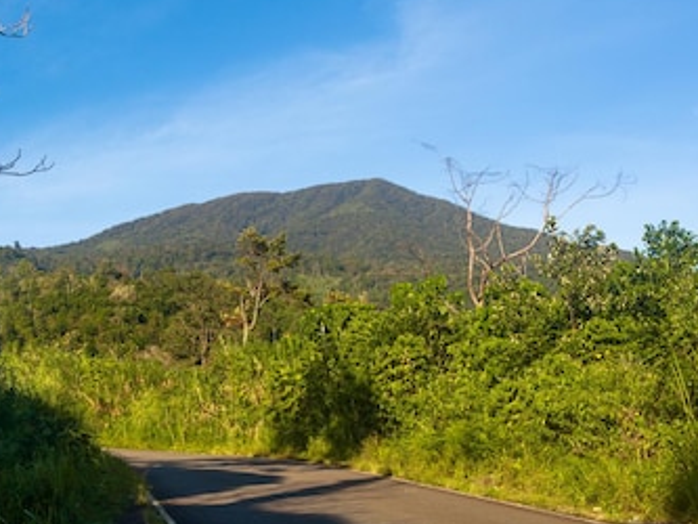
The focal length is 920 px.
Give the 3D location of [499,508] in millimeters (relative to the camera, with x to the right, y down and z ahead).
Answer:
(2251, 3703, 13958)

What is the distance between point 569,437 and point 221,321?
64394 mm

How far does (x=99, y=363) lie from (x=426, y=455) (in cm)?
2446

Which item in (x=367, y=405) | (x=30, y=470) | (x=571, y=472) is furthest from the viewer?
(x=367, y=405)

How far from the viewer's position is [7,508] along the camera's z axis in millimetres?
9890

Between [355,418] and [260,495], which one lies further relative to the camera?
[355,418]

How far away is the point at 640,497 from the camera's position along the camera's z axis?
12906mm

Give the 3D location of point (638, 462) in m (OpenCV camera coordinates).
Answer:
(4.21, 2.95, 13.87)

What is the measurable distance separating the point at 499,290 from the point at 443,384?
2.50 meters

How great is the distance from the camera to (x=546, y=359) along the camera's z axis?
18.1 metres

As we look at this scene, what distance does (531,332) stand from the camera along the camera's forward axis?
63.2 ft

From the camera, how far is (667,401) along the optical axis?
14347 mm

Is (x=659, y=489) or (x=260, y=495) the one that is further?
(x=260, y=495)

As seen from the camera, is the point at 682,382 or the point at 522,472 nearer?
the point at 682,382

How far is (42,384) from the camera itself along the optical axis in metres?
20.3

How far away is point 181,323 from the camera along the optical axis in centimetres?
7765

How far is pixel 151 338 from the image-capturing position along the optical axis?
2972 inches

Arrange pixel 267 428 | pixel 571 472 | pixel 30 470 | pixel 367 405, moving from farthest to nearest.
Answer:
pixel 267 428
pixel 367 405
pixel 571 472
pixel 30 470

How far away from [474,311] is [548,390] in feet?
15.2

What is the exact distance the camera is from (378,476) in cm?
2035

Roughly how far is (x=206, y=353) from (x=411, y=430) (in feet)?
181

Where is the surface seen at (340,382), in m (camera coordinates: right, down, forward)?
(-0.25, 3.44, 26.21)

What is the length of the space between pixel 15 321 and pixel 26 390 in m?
60.4
